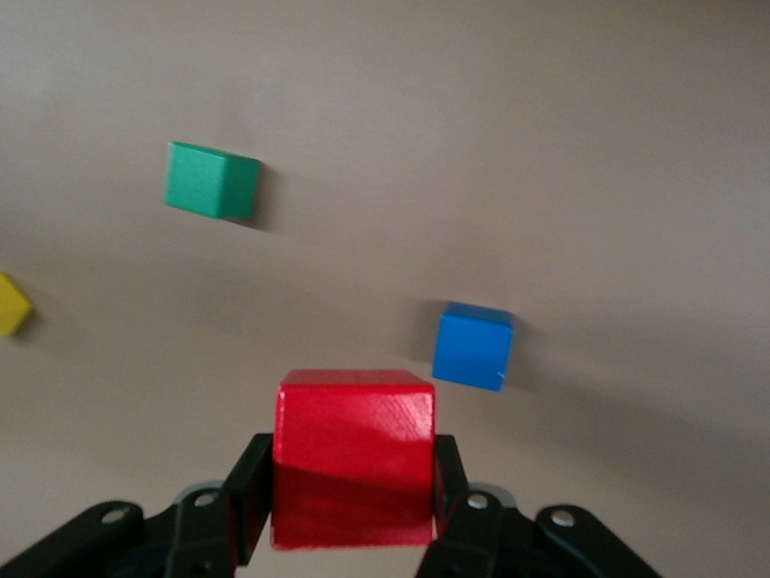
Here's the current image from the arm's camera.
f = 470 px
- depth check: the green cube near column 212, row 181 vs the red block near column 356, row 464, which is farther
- The green cube
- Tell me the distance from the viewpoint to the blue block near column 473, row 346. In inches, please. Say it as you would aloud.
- Thirteen inches
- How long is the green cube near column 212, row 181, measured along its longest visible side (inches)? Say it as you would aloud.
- Three inches
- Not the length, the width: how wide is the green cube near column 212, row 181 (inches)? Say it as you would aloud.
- Two inches
